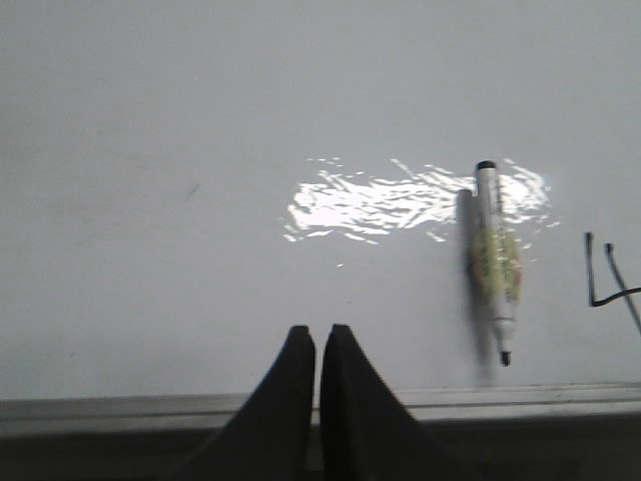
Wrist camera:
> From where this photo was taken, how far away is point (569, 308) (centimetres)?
31.2
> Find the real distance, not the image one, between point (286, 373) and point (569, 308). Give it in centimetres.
27.7
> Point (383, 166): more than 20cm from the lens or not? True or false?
true
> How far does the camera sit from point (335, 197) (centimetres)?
32.7
